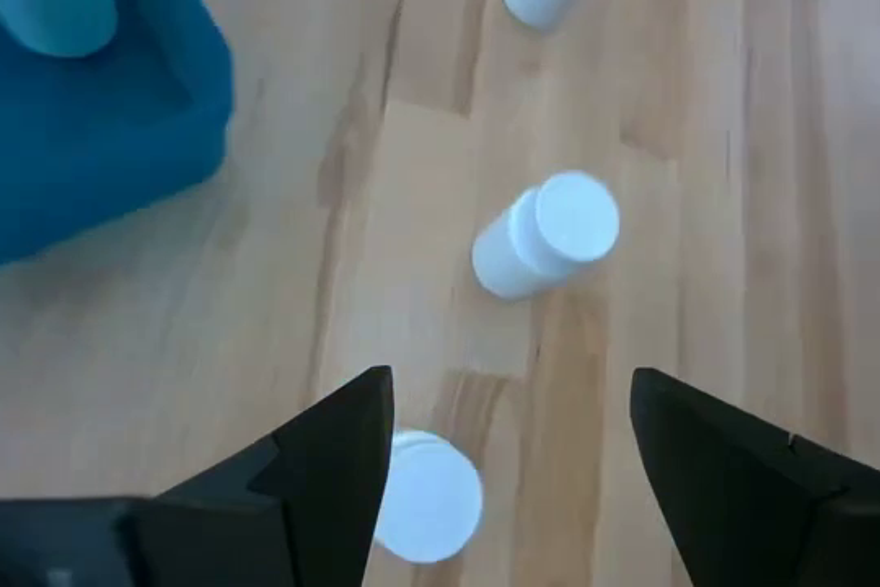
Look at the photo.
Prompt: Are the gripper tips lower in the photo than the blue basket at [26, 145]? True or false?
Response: True.

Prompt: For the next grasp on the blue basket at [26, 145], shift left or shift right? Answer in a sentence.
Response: In this image, the blue basket at [26, 145] sits on the gripper's left.

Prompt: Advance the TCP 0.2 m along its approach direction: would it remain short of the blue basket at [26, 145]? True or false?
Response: false

